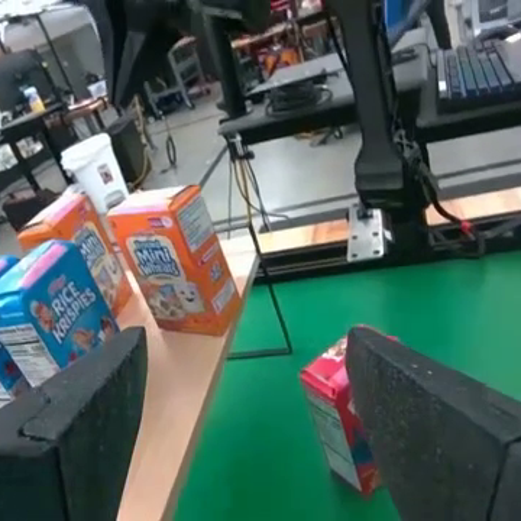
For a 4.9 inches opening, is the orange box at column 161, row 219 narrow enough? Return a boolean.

true

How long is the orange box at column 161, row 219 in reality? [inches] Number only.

5.1

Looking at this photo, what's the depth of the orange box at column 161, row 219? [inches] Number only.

14.0

